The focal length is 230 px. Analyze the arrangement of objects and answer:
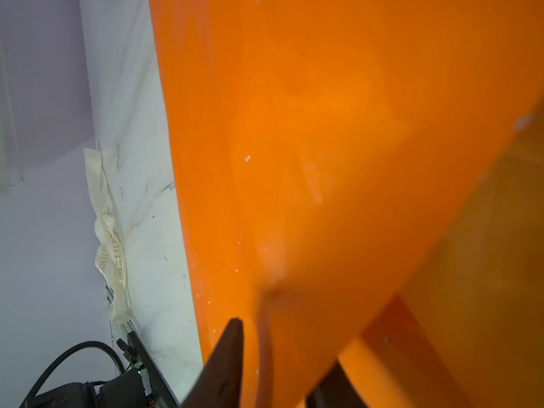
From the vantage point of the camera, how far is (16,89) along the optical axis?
1.396 ft

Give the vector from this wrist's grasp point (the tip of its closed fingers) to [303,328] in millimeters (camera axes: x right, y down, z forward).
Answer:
(17, 5, 12)

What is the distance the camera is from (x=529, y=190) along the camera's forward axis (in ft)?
0.222

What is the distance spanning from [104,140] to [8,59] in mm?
219

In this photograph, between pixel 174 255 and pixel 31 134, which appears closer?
pixel 174 255

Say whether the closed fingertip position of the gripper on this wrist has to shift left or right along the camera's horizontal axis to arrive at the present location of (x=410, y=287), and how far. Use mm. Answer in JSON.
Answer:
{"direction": "right", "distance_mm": 56}

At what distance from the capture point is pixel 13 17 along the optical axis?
411 millimetres

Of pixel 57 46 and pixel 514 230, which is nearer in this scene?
pixel 514 230

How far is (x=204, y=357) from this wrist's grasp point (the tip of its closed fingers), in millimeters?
183

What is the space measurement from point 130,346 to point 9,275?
0.974 feet

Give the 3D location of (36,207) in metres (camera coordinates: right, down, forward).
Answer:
(-0.488, 0.007, 0.470)

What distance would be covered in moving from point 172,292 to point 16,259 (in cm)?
43.8

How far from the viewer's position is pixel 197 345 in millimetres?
246

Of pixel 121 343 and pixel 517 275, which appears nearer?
pixel 517 275

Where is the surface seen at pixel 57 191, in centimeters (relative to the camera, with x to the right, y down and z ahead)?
(-46.4, -2.6, 49.0)

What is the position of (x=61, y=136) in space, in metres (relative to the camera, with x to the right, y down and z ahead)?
(-0.450, -0.135, 0.481)

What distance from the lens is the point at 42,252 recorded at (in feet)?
1.596

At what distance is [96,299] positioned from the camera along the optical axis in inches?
22.51

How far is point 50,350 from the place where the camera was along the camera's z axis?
0.517 m

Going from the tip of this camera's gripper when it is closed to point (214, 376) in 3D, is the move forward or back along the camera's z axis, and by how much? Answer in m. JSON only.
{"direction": "back", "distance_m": 0.030}

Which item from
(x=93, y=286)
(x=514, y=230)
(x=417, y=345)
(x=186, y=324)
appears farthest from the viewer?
(x=93, y=286)

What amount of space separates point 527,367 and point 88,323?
76.0 centimetres

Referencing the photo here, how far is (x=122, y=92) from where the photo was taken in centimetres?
31.7

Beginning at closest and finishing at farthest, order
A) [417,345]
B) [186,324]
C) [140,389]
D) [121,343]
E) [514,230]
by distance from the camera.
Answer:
[514,230] < [417,345] < [186,324] < [140,389] < [121,343]

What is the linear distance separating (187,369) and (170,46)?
1.028ft

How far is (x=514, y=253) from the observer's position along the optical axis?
72 mm
